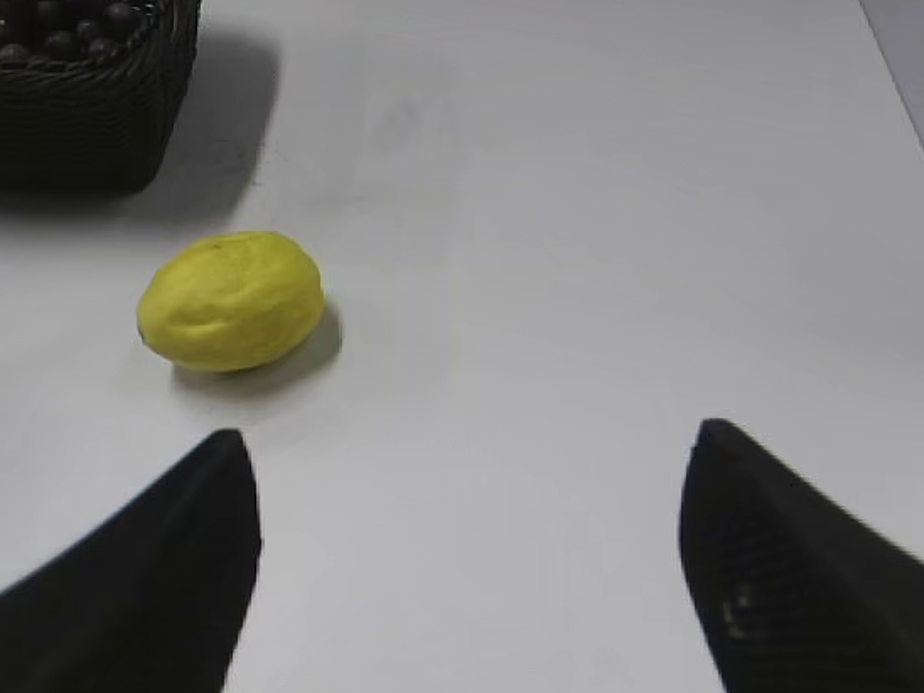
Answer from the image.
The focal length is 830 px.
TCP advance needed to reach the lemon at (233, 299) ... 23cm.
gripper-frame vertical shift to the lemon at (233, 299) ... Down 7cm.
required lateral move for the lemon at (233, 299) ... Left.
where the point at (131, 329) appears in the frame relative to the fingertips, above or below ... Above.
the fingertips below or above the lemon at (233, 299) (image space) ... Below.
